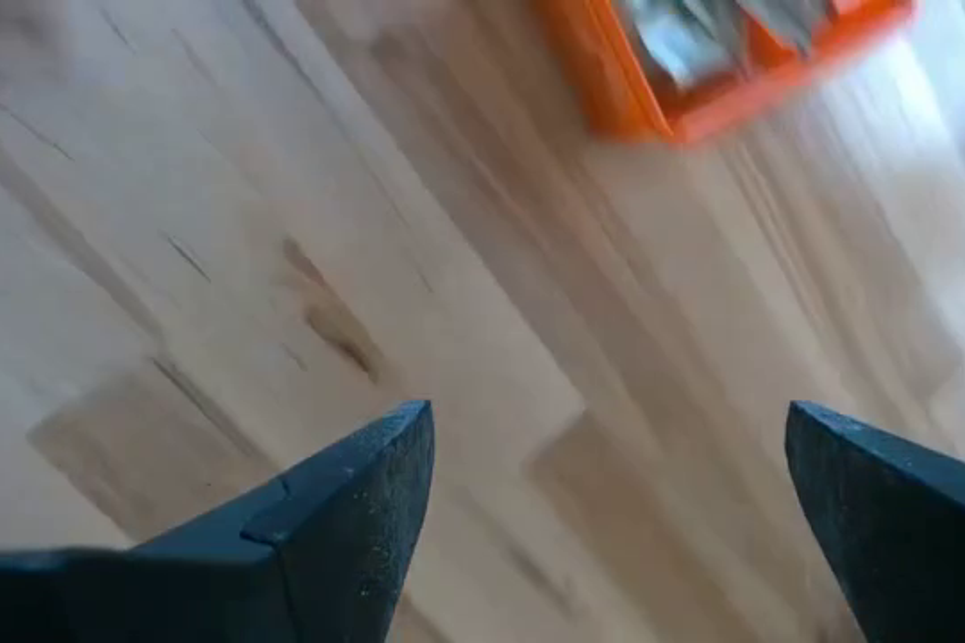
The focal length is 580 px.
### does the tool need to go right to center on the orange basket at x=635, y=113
yes

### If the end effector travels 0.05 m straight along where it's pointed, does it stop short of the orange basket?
yes

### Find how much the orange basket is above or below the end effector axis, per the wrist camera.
up by 0.054 m

